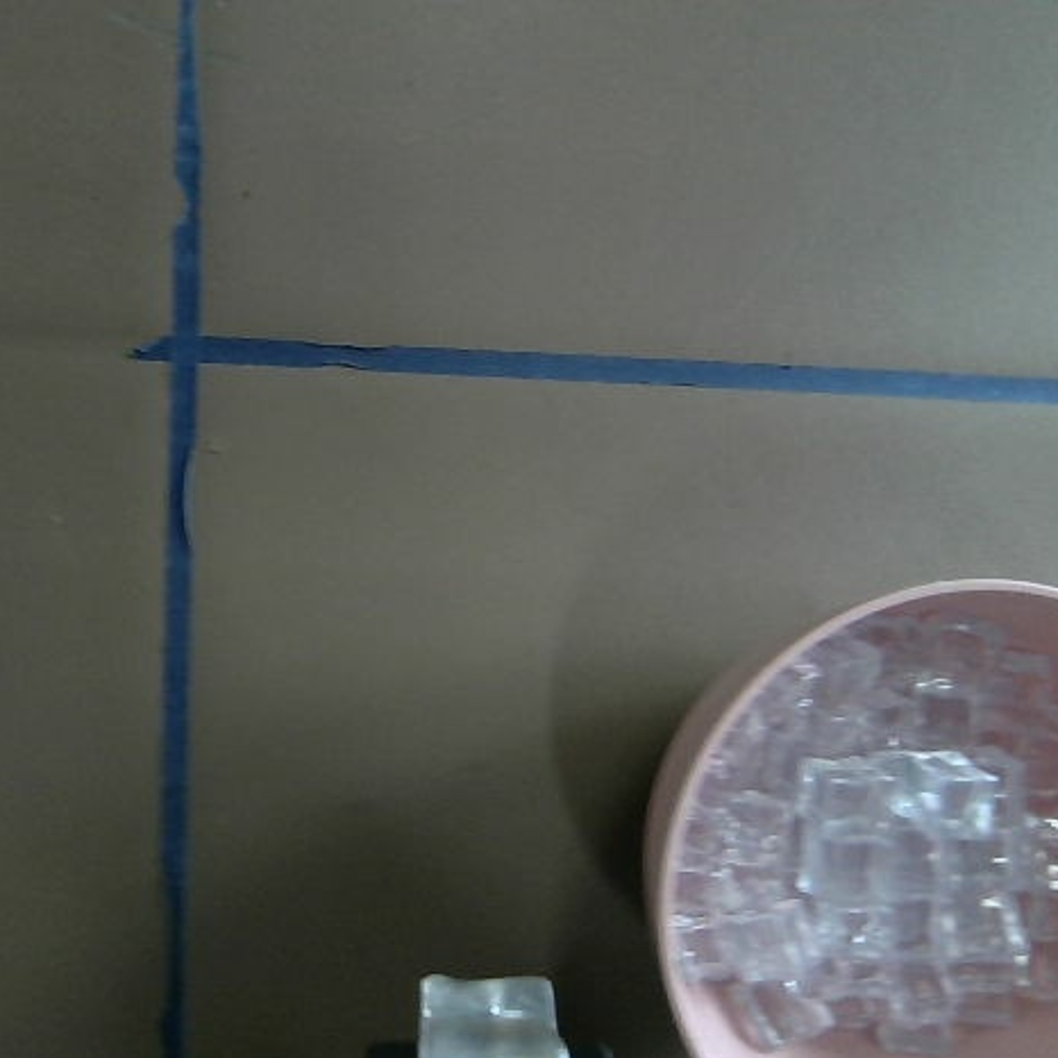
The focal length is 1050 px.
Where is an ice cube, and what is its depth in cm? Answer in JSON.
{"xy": [491, 1036], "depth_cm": 15.3}
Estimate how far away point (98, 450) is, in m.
0.39
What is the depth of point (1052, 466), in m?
0.42
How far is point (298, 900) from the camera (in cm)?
40.7
